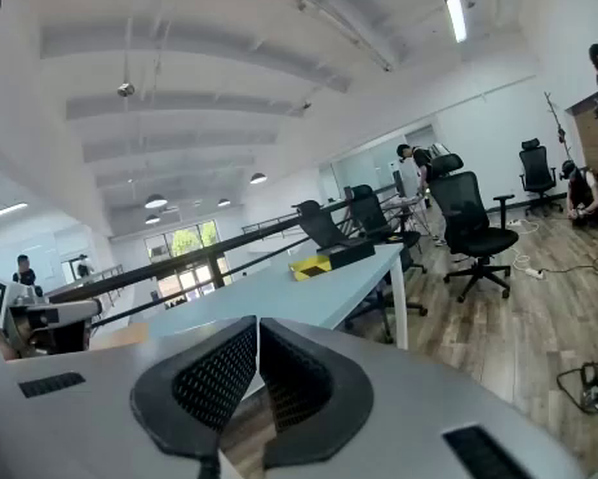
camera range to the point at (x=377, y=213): 2.4 metres
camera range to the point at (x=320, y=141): 5.1 metres
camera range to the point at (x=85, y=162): 2.4 metres
